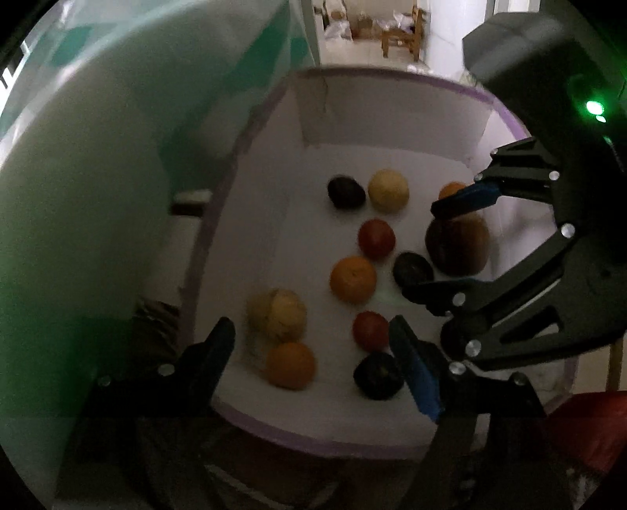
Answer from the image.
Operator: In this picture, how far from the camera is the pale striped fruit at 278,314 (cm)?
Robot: Close to 17.5cm.
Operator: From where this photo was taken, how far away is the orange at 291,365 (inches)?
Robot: I'd say 6.4in.
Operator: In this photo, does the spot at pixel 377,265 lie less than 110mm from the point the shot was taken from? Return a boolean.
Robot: False
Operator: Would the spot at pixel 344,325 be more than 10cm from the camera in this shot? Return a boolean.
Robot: True
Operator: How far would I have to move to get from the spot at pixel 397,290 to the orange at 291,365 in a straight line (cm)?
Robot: Estimated: 11.1cm.
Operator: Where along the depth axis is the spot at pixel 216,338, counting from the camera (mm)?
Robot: Somewhere near 89mm.
